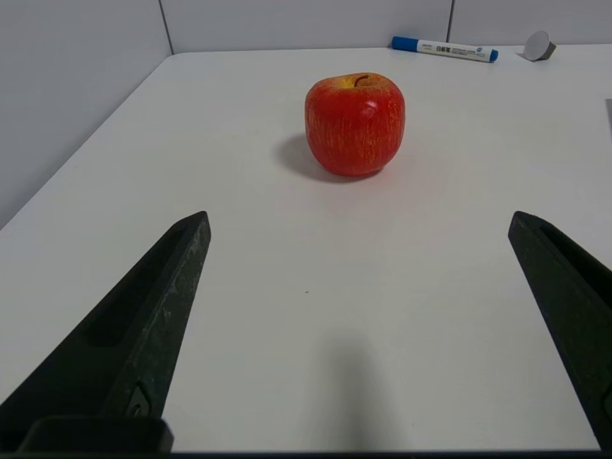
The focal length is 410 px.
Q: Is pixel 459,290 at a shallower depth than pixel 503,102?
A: Yep.
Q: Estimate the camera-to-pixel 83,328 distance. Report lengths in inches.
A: 3.1
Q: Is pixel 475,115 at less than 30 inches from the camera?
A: Yep.
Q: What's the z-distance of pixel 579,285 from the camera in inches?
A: 3.4
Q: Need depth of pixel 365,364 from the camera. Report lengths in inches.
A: 9.2
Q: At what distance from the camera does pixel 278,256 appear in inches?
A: 11.7
